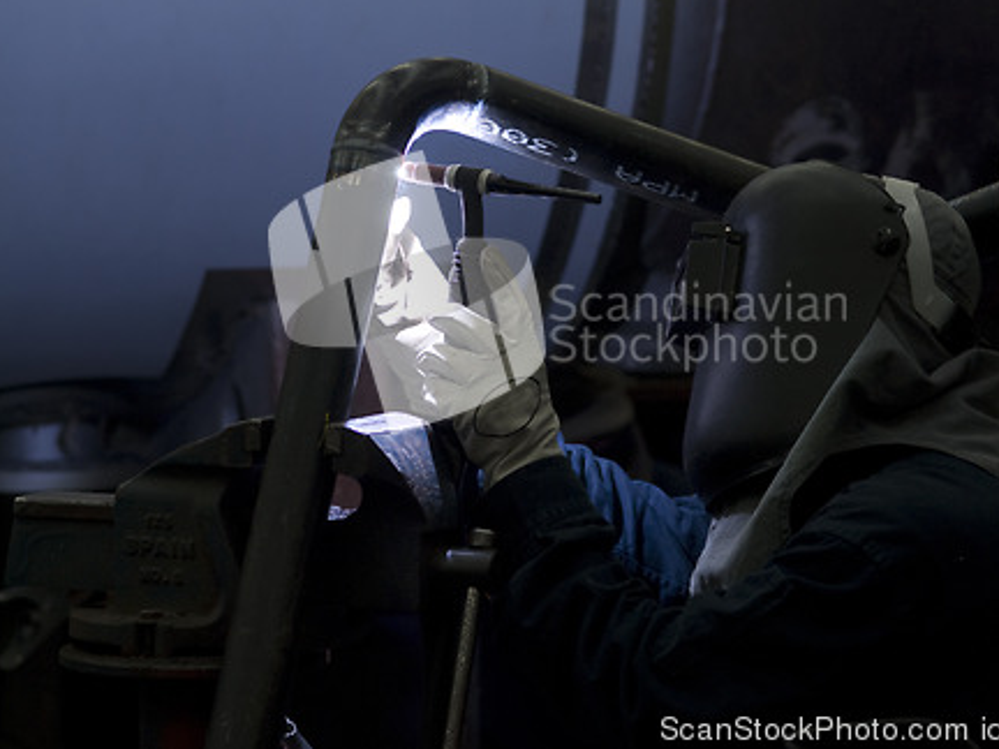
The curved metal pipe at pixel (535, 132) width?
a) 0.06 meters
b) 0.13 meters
a)
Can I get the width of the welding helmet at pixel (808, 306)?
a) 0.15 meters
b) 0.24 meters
b)
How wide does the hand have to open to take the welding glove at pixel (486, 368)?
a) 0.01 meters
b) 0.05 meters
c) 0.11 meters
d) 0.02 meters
c)
